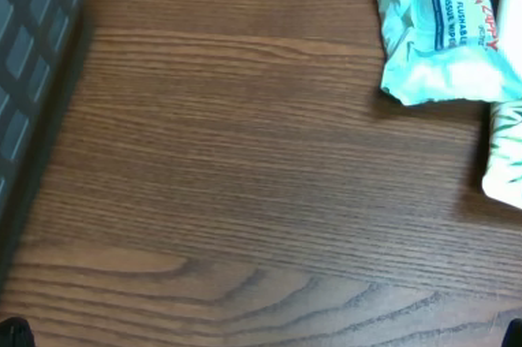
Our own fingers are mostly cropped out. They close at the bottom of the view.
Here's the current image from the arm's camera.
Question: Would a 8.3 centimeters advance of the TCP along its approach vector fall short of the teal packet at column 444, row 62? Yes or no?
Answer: Yes

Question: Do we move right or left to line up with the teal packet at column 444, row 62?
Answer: Going by the photo, right.

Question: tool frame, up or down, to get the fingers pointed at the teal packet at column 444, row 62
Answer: Shift up.

